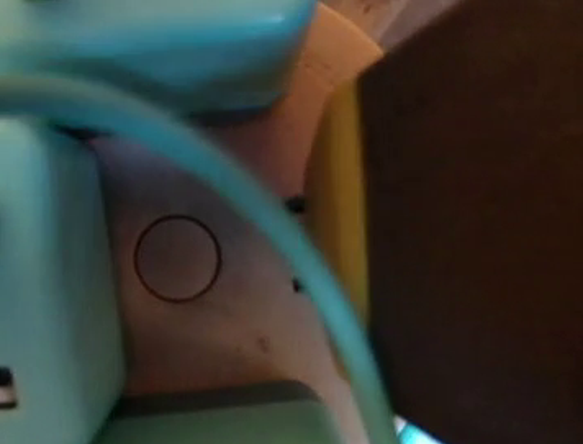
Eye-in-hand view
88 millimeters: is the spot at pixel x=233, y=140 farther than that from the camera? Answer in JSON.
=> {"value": true}
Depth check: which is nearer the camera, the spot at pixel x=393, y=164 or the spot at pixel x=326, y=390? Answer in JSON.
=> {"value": "spot at pixel x=393, y=164"}
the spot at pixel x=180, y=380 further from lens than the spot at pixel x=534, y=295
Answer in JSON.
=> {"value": true}
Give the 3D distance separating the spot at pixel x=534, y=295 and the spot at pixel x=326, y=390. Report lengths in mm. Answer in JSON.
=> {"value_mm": 62}
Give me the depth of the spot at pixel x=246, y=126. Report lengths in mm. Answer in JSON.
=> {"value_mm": 112}
